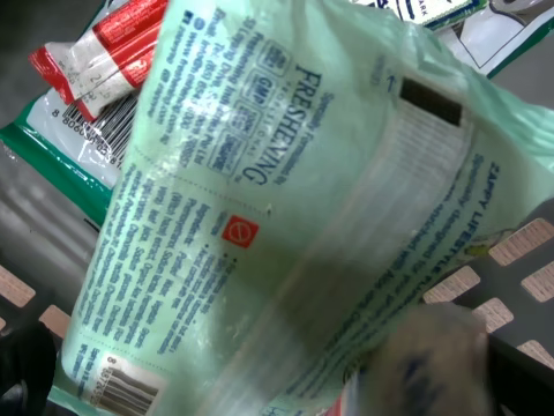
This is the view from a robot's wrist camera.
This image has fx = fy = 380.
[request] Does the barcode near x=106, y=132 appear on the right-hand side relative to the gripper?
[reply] No.
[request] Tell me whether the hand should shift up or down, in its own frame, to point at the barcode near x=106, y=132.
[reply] Up.
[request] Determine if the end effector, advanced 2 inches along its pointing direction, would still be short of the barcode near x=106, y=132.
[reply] Yes.
